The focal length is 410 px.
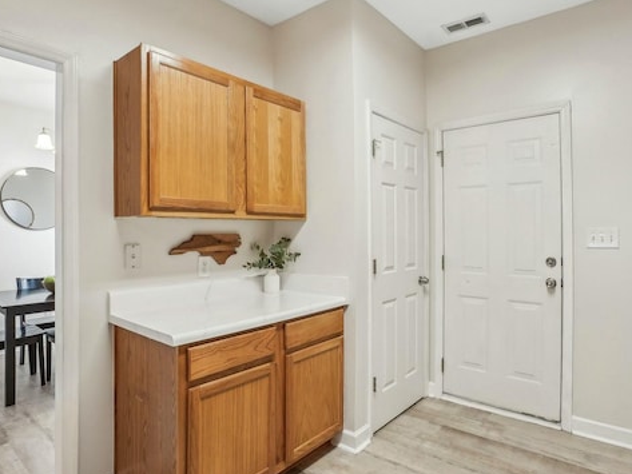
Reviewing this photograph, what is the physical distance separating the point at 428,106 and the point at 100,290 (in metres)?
2.56

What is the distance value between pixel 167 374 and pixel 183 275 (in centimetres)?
76

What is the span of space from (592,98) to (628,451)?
6.94 ft

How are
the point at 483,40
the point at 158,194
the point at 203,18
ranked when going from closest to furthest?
the point at 158,194
the point at 203,18
the point at 483,40

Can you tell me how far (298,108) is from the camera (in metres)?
2.61

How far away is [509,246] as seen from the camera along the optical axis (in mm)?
2805

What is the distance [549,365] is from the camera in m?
2.67

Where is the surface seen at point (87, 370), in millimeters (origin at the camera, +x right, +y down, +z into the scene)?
(-1066, 622, 1999)

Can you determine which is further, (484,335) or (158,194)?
(484,335)

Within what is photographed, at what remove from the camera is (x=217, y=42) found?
2511mm

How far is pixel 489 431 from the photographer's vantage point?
2.63 metres

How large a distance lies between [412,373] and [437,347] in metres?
0.31

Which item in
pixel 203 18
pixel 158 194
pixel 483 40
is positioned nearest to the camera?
pixel 158 194

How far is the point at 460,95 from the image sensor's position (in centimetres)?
300

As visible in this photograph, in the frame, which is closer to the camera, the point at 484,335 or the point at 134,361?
the point at 134,361

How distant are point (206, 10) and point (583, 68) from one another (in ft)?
7.78

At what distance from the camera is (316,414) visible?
7.51 ft

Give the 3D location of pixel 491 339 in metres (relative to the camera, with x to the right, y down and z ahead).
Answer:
(1.25, 0.73, 2.91)

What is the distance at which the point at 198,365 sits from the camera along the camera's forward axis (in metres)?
1.72

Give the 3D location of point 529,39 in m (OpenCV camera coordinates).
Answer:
(1.46, -1.35, 2.68)

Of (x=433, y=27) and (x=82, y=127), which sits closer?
(x=82, y=127)

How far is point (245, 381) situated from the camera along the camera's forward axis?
6.27 ft

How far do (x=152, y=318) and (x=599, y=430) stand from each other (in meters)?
2.68
